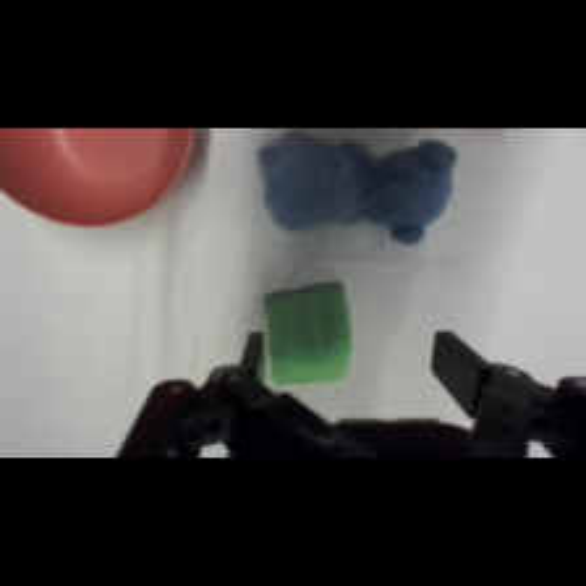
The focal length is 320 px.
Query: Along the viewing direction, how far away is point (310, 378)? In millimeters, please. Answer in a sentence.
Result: Point (310, 378) lies at roughly 309 mm from the camera.
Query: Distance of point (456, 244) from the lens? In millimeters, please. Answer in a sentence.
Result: From the viewpoint of this photo, point (456, 244) is 320 mm away.
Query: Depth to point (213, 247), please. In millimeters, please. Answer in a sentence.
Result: Measured from the camera, point (213, 247) is 319 mm away.
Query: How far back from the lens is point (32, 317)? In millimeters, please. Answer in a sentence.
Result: Judging by eye, point (32, 317) is 338 mm from the camera.
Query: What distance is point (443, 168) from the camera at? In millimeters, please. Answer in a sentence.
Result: Seen from the camera, point (443, 168) lies at a depth of 226 mm.
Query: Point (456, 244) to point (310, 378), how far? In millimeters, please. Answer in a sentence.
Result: In the real scene, point (456, 244) and point (310, 378) are separated by 199 mm, point to point.
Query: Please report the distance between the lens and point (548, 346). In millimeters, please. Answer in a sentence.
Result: The camera sees point (548, 346) at a depth of 351 mm.
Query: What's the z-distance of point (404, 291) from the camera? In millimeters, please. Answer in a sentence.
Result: Point (404, 291) lies at roughly 332 mm from the camera.
